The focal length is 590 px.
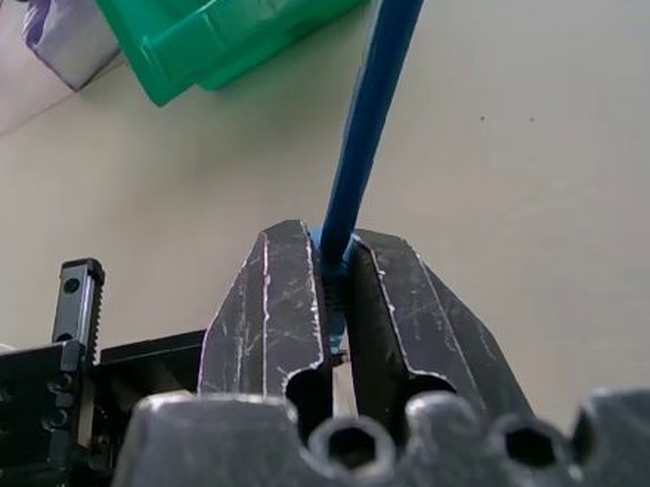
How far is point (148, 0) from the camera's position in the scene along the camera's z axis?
28.7 cm

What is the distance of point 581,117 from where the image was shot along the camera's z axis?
18.1 cm

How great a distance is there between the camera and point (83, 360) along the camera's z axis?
0.156m

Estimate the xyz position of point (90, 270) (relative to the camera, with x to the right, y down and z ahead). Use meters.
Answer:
(-0.076, 0.009, 0.183)

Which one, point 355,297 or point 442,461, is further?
point 355,297

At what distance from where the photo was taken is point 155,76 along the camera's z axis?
10.60 inches

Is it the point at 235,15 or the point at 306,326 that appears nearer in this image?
the point at 306,326

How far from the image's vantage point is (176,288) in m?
0.248

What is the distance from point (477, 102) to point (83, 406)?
0.160 metres

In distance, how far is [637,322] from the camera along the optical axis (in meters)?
0.145

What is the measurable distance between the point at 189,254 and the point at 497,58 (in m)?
0.148

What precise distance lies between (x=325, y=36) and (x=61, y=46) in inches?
8.30

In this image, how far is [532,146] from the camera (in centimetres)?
18.6

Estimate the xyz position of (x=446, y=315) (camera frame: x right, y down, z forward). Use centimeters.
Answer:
(1.5, 0.9, 7.5)

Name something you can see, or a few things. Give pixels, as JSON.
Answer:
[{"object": "cord", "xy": [389, 68]}]

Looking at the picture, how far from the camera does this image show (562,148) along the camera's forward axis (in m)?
0.180

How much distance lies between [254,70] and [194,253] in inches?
4.23

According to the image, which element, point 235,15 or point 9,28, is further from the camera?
point 9,28
